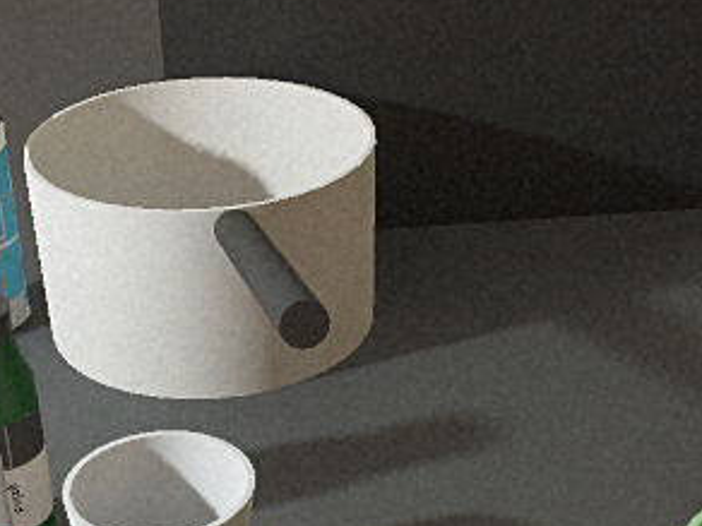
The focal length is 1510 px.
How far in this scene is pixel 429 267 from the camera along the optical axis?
3.169 ft

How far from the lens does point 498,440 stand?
0.787m

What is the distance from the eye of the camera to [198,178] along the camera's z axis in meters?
0.978

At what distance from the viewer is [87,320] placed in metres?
0.831

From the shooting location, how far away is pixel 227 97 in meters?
0.955
